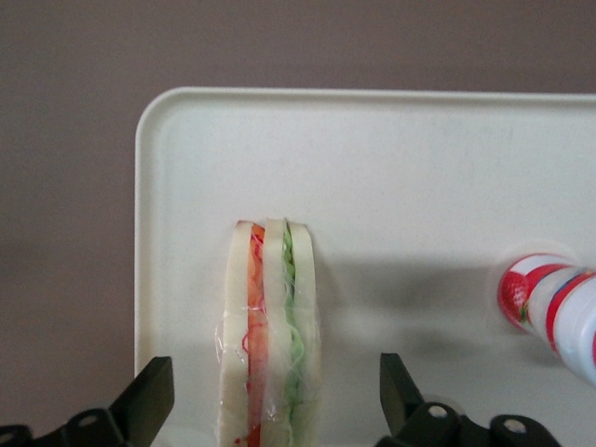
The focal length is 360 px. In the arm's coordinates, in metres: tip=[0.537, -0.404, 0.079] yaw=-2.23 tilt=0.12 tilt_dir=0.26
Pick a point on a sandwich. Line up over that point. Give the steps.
Sandwich: pixel (270, 326)
Where the gripper would land: (277, 334)
Offset right in the image ~ -0.004 m
Offset up in the image ~ 0.003 m
Image right, in the arm's axes = (cos(yaw), sin(yaw)) = (cos(-2.23), sin(-2.23)) = (-0.612, -0.790)
Image up, in the arm's axes = (-sin(yaw), cos(yaw)) = (0.790, -0.612)
Move = offset right * image right + offset up * image up = -0.004 * (-0.612, -0.790) + 0.003 * (0.790, -0.612) = (0.005, 0.001) m
Target = tip + move = (0.537, -0.404) + (0.005, 0.001) = (0.542, -0.403) m
Length of the move = sqrt(0.005**2 + 0.001**2) = 0.005 m
Lined up already (within 0.02 m)? 0.005 < 0.02, so yes
